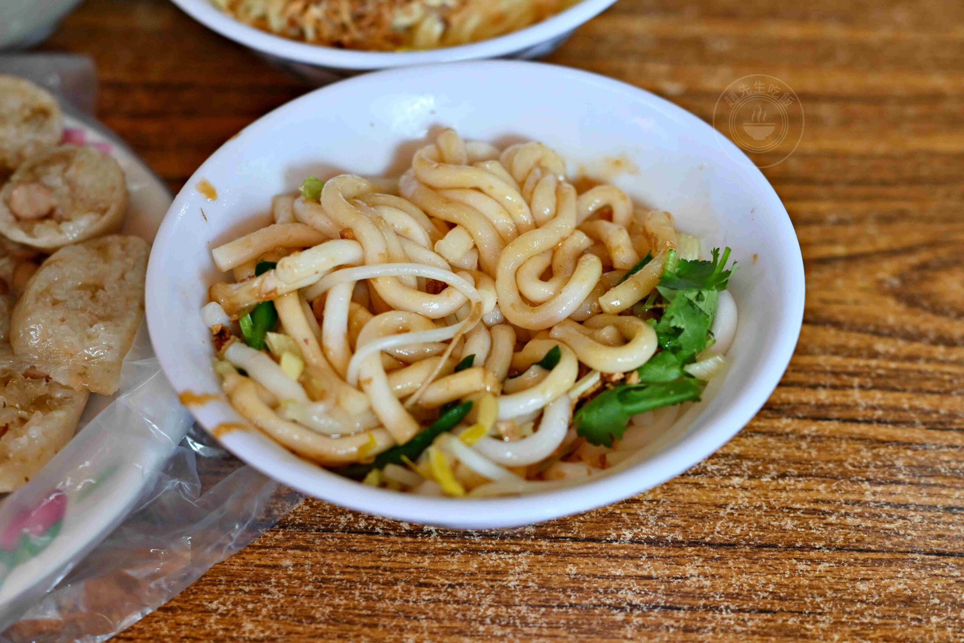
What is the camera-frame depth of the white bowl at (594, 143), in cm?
50.3
